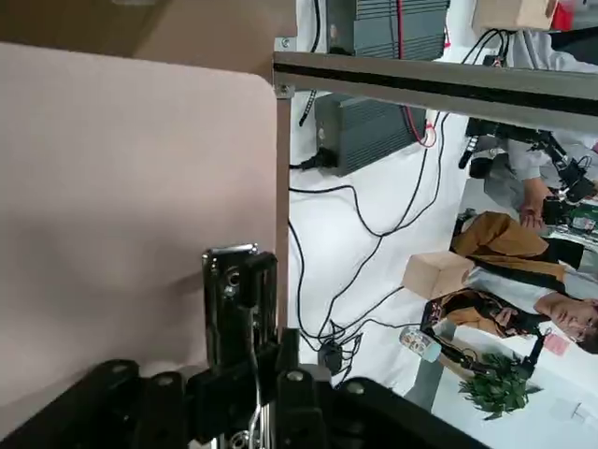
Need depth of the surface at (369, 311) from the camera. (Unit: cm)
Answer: 95.8 cm
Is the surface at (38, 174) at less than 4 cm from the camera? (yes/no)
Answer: no
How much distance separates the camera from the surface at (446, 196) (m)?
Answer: 1.026 m
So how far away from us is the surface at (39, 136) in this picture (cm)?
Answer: 9.6 cm
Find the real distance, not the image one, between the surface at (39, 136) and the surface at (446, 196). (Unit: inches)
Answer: 41.4 in
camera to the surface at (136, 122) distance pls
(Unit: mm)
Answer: 109 mm
